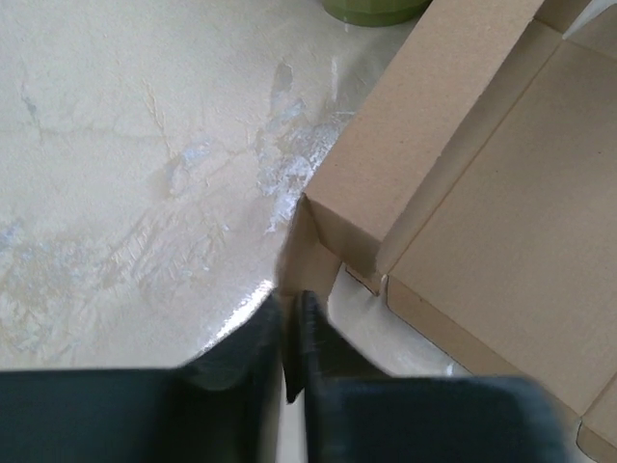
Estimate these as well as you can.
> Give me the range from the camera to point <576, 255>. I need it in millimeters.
approximately 235 mm
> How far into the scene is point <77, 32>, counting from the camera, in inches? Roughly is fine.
approximately 11 in
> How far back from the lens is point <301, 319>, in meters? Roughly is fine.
approximately 0.11 m
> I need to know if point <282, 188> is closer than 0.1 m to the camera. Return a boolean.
false
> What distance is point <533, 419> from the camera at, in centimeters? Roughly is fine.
approximately 3 cm
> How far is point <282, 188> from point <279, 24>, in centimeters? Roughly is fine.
approximately 12 cm
